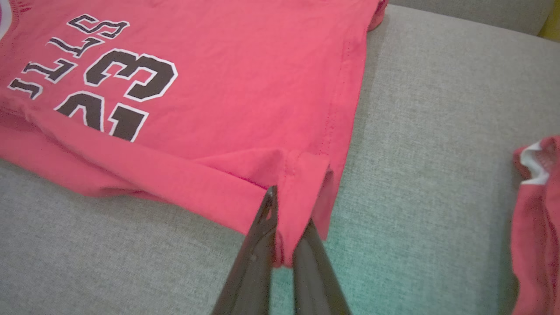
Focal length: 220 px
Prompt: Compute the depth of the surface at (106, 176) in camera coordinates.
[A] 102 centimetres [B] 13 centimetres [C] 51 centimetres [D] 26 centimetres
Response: B

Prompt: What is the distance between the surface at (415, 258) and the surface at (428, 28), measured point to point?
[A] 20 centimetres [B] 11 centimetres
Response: A

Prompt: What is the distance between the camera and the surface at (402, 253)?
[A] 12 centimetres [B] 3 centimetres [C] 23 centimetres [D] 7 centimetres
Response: A

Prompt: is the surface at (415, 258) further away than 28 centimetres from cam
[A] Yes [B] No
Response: B

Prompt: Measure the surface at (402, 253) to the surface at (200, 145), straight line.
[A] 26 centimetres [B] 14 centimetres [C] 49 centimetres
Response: B

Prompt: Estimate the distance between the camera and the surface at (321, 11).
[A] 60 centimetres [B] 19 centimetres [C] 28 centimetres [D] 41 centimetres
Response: B

